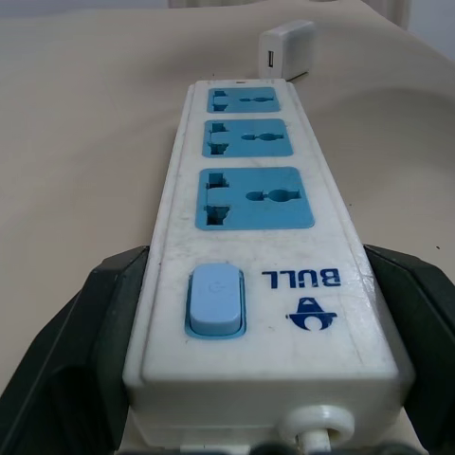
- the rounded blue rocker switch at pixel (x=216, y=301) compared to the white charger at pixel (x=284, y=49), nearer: rounded blue rocker switch
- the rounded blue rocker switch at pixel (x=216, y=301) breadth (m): 0.012
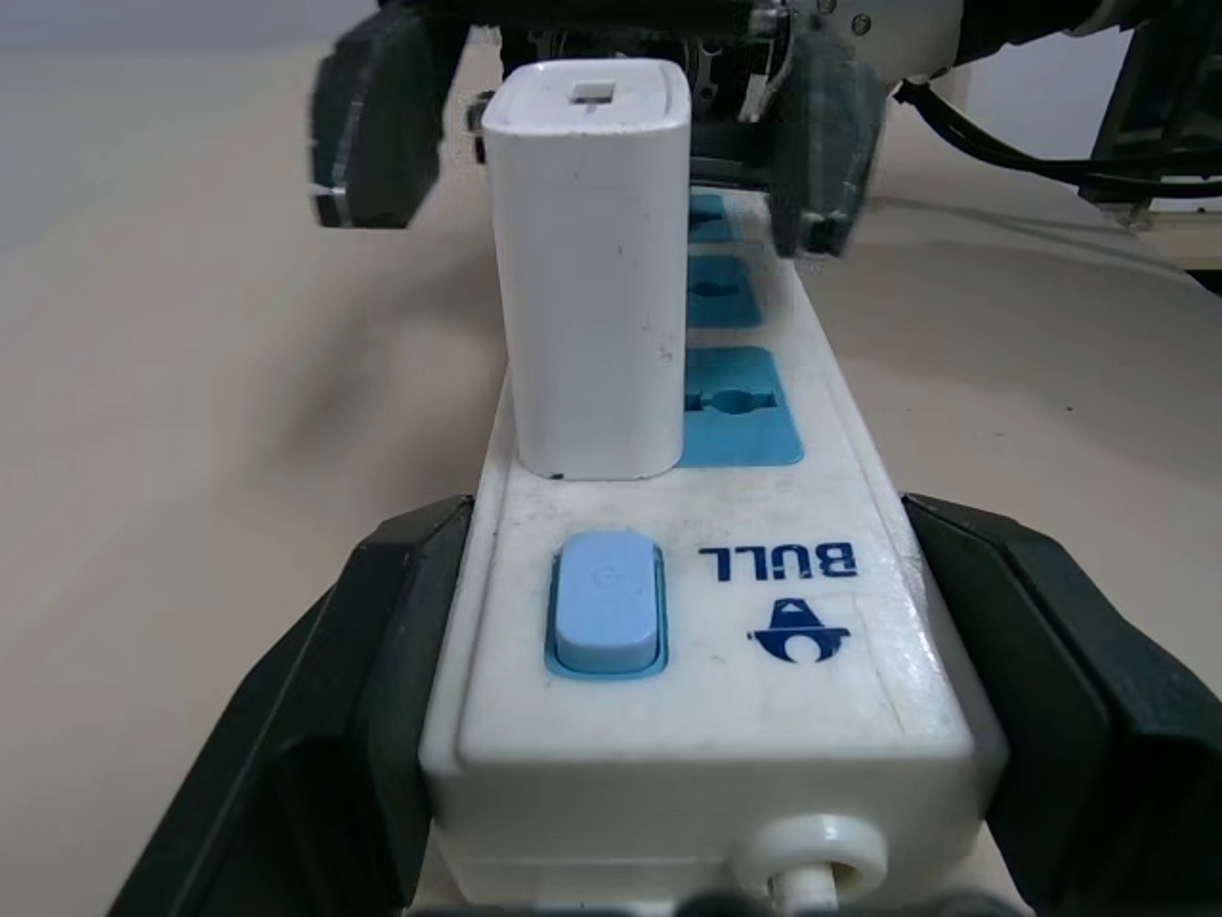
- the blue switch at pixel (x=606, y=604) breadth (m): 0.011
